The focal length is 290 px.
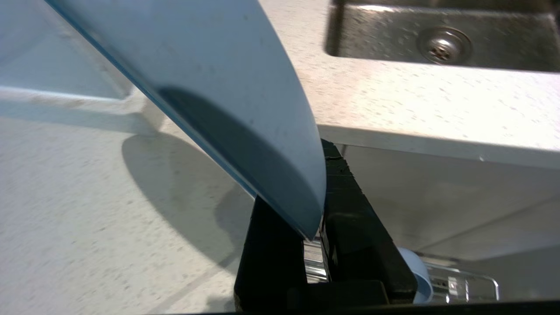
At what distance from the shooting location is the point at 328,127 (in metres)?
0.291

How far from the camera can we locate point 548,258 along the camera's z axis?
43.2 cm

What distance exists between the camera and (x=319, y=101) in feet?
0.975

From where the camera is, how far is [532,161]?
289 mm

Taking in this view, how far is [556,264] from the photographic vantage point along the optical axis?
41.6 centimetres

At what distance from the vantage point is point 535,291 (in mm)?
444
